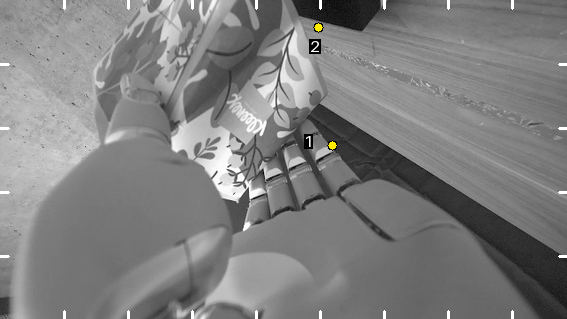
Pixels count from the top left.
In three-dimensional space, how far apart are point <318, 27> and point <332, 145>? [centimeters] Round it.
31 cm
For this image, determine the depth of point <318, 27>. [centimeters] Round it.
36 cm
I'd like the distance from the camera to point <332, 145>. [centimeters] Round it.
60 cm
